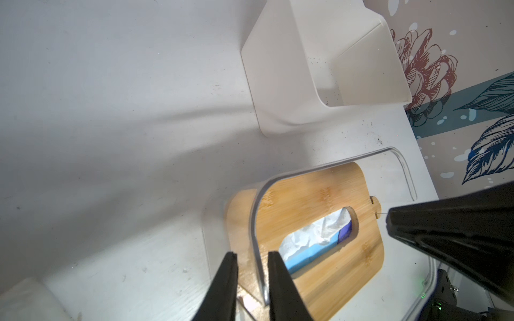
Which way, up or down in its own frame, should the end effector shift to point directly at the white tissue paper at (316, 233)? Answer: down
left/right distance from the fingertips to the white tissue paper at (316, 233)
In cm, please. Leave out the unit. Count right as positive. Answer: +5.4
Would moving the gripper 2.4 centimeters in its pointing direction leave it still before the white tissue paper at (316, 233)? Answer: yes
